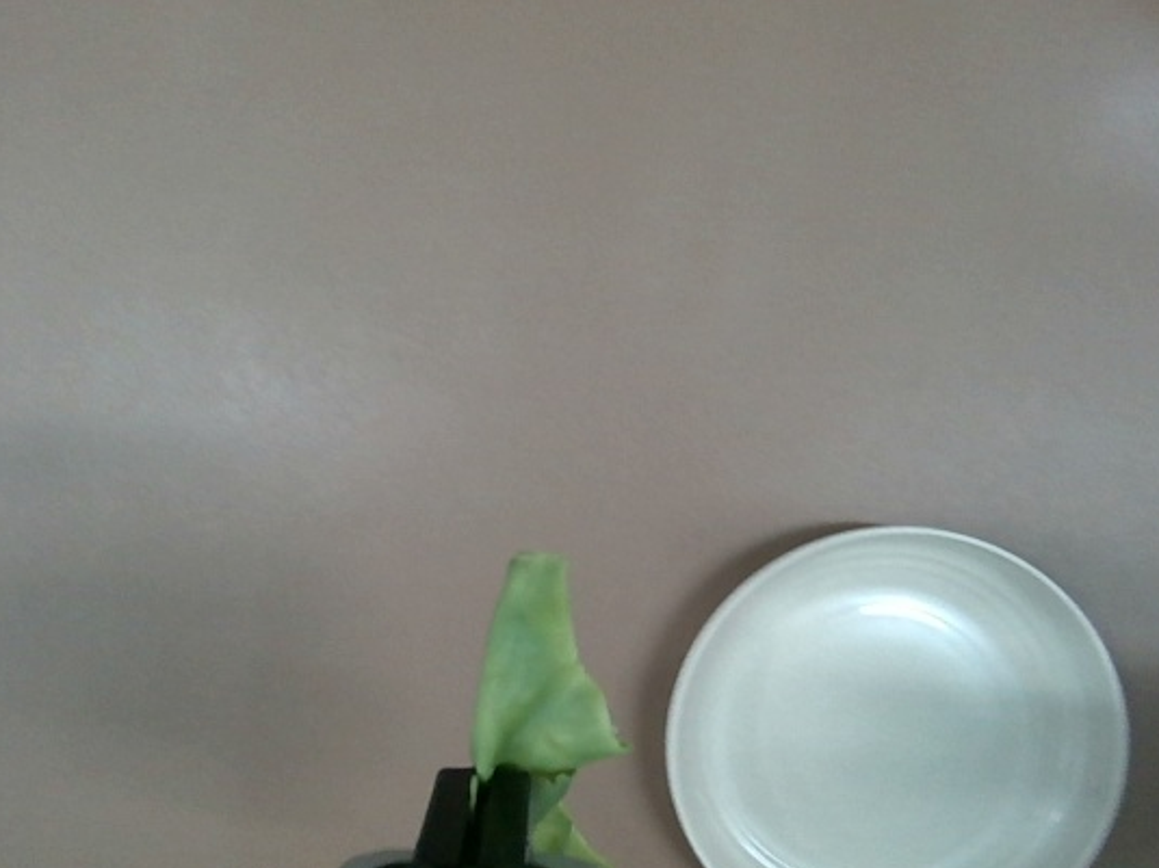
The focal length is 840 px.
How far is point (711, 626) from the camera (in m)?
0.367
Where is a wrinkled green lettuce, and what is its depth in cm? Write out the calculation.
Position in the image: (544, 724)
Edges: (473, 730), (614, 730)
Size in the image = 614 - 473 = 141 px
Physical size ≈ 2.9 cm
Depth = focal length × physical size / size in the image = 840 × 2.9 / 141 = 17.3 cm
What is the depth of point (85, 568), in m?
0.410
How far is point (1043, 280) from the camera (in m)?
0.373
